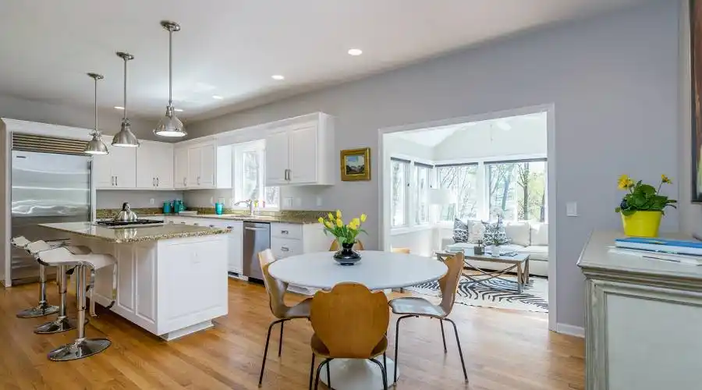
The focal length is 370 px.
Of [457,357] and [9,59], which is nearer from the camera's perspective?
[457,357]

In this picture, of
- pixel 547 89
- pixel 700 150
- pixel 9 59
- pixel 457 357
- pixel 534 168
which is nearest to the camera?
pixel 700 150

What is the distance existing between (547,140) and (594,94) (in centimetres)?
47

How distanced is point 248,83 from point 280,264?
2851 mm

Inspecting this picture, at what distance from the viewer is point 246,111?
5781mm

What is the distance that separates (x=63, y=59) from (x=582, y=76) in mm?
4809

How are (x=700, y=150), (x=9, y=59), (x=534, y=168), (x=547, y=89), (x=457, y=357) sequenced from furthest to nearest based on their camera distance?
(x=534, y=168)
(x=9, y=59)
(x=547, y=89)
(x=457, y=357)
(x=700, y=150)

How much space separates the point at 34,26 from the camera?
2.96 meters

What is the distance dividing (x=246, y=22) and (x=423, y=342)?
2.89m

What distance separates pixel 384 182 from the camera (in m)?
4.24

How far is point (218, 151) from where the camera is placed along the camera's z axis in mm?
5867

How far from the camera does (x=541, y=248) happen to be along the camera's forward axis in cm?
544

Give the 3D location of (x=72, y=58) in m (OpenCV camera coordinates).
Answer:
(-2.76, -1.36, 3.63)

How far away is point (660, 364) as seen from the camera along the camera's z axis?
1004mm

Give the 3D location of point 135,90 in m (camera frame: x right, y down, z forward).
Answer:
(-2.78, -1.34, 4.73)

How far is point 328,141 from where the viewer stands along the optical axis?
4598 millimetres

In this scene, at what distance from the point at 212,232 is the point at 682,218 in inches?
135

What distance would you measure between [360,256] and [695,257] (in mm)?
1863

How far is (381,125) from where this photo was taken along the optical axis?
421 centimetres

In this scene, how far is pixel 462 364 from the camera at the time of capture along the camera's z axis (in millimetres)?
2373

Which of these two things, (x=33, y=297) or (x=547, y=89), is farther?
(x=33, y=297)

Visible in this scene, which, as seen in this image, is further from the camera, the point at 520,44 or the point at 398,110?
the point at 398,110

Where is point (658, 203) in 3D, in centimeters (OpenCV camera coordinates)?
(142, 4, 169)
